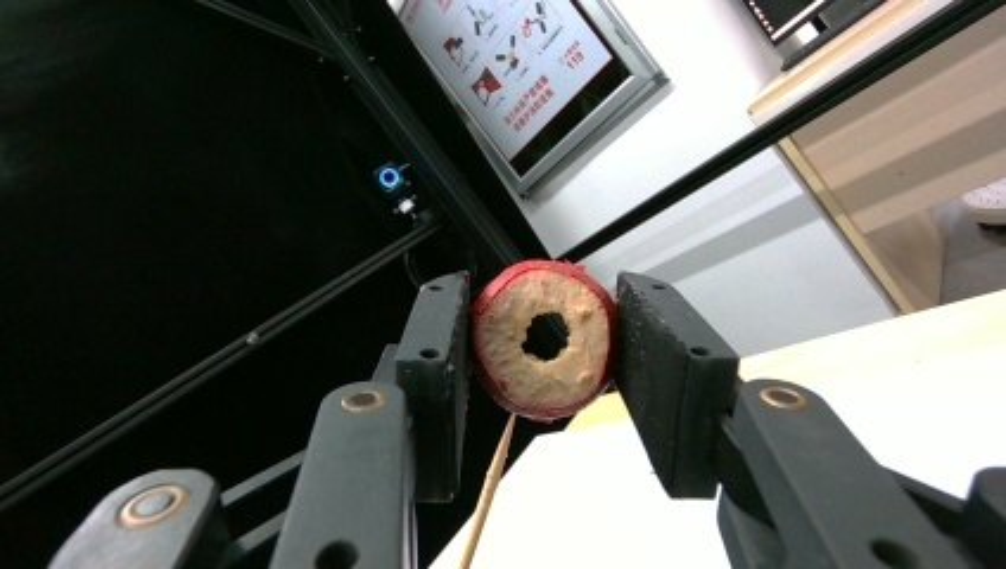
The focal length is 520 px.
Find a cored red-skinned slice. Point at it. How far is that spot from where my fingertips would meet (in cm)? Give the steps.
Where the fingertips would meet: pixel (542, 314), depth ≈ 11.2 cm
Cored red-skinned slice: pixel (542, 387), depth ≈ 9.4 cm
Forward = object depth - fingertip depth = 9.4 - 11.2 = -1.8 cm
Right of the fingertips ≈ -0.2 cm
Down from the fingertips ≈ 1.2 cm
Straight-line distance = sqrt(forward^2 + right^2 + down^2) = sqrt((-1.8)^2 + (-0.2)^2 + 1.2^2) = 2.2 cm
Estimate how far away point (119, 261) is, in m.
1.124
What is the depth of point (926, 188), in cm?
117.2
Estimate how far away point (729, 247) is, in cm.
144.0
